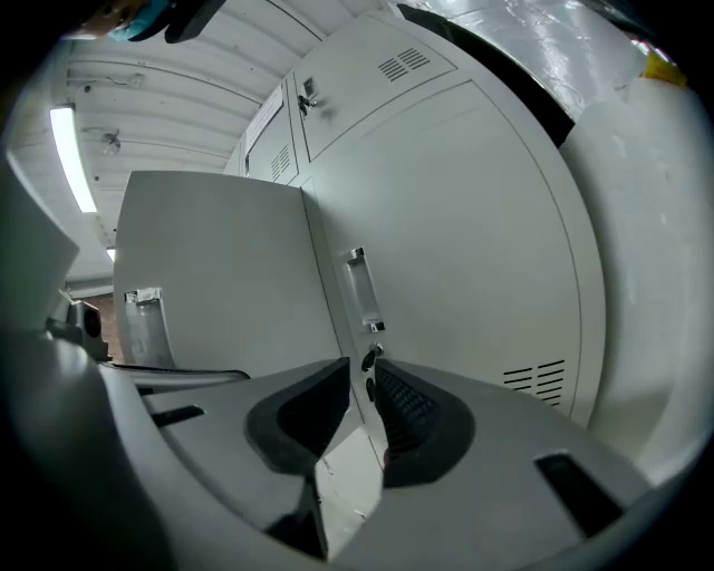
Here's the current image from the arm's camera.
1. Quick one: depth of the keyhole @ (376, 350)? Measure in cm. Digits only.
20.8
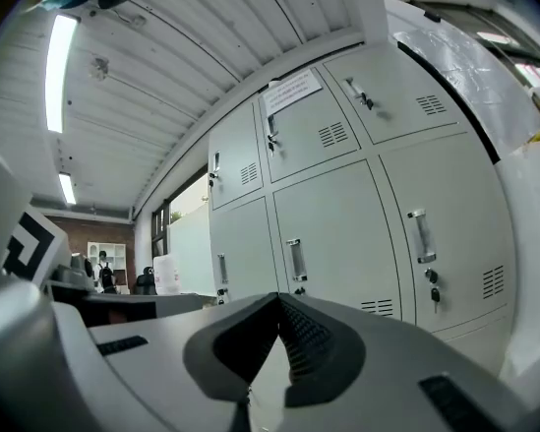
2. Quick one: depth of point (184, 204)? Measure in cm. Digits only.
271.5
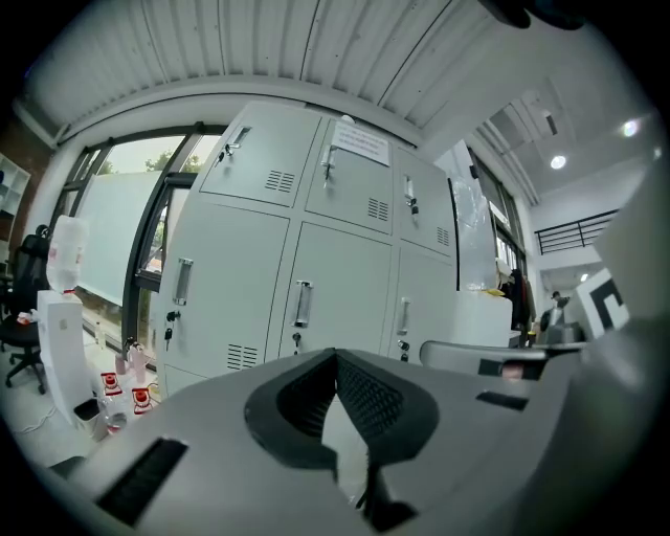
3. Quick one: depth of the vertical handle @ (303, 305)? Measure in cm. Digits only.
36.7
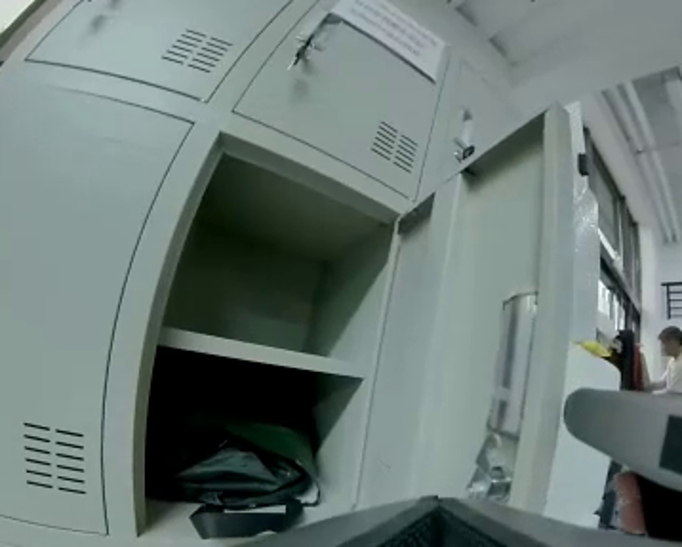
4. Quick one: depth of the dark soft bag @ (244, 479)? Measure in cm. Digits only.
32.4
